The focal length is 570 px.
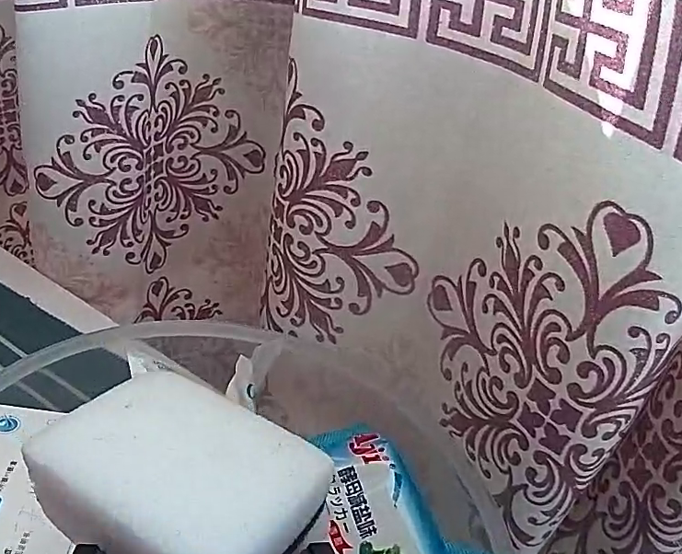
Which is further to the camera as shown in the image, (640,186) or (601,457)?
(601,457)

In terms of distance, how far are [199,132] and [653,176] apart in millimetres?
253

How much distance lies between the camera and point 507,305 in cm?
18.9

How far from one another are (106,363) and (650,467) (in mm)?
221

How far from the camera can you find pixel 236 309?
38.4 cm

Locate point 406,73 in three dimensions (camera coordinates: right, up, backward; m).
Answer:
(0.027, 0.076, -0.201)

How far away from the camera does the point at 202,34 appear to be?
287mm

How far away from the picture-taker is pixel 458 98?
0.196 m

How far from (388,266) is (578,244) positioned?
3.79 inches

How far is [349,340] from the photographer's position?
262 millimetres

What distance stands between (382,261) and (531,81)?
102 mm

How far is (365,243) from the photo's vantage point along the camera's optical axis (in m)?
0.239

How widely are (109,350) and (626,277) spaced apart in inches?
7.86

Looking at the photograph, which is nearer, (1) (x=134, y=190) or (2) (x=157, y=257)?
(1) (x=134, y=190)

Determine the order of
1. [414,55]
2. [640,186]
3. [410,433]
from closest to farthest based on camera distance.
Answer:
[640,186]
[414,55]
[410,433]

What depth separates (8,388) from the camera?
193mm

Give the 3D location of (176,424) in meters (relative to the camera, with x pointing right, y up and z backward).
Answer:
(-0.035, -0.031, -0.113)

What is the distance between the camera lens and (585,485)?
188 mm

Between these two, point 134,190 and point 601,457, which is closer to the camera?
point 601,457

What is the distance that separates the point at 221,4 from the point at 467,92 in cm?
15.9

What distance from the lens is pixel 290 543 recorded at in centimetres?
10.3

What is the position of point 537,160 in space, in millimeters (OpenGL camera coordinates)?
(62, 38, -169)

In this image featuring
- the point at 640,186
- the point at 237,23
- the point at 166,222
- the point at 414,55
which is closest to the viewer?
the point at 640,186
